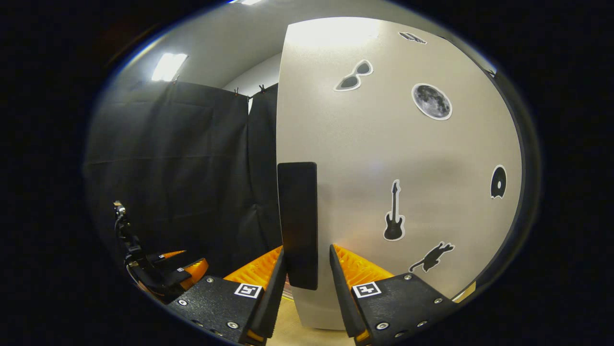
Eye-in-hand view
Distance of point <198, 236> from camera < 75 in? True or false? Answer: true
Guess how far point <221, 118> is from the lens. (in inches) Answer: 37.6 in
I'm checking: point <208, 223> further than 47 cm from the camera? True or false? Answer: true
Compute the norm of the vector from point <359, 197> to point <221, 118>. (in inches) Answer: 47.1 in
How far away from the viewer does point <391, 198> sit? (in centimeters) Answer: 13.0 cm
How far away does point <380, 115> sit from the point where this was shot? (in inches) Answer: 5.1 in
